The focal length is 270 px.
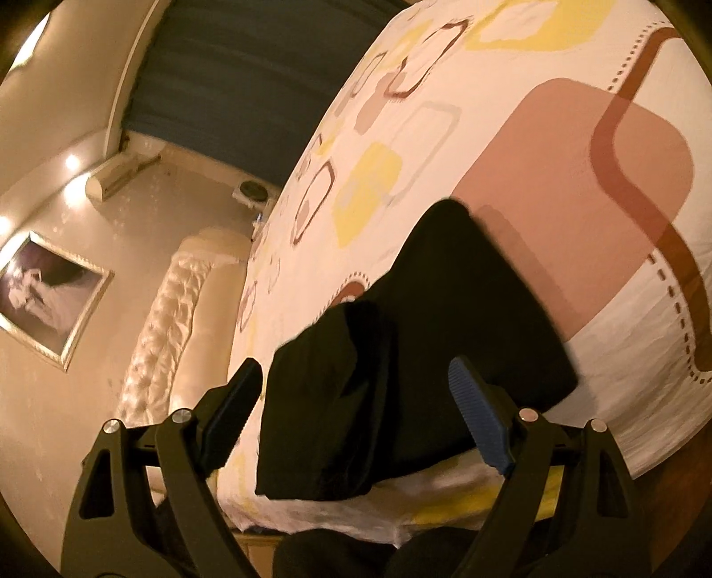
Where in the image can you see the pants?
(413, 355)

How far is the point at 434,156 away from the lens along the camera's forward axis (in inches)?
11.13

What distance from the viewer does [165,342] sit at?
120.5 cm

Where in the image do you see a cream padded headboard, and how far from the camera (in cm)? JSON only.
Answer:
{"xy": [179, 320], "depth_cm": 133.1}

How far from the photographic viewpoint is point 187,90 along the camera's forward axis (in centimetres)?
197.3

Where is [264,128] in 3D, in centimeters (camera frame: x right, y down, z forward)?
(-101.7, -173.1, 251.1)

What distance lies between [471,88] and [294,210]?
0.804 m

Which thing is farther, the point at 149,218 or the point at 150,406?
the point at 149,218

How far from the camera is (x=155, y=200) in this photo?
218.5 centimetres

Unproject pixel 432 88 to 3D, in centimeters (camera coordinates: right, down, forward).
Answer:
(11.8, -31.0, 33.2)

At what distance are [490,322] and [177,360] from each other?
147.2 centimetres

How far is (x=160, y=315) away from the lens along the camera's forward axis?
1.315 metres

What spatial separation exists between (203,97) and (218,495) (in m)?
3.378

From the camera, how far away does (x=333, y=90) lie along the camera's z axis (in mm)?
2278

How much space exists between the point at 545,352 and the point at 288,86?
3.053 metres

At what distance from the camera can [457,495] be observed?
0.148 metres

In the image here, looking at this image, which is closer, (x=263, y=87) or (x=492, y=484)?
(x=492, y=484)

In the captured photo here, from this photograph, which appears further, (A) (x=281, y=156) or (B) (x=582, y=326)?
(A) (x=281, y=156)

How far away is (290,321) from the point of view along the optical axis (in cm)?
56.3
